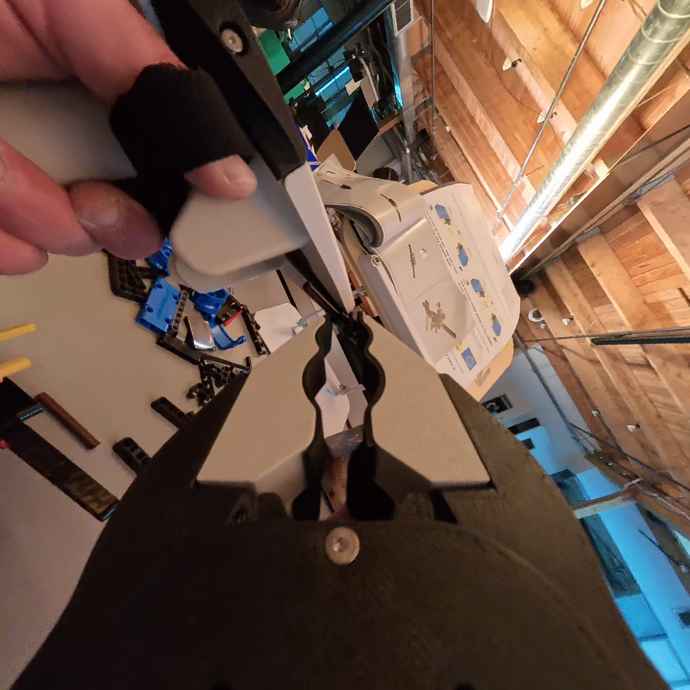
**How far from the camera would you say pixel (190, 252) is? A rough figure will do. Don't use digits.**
Ten centimetres

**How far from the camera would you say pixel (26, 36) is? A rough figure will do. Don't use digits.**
Seven centimetres

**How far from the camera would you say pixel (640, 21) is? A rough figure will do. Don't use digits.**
Two hundred thirty centimetres

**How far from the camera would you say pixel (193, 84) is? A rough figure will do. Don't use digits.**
Eight centimetres

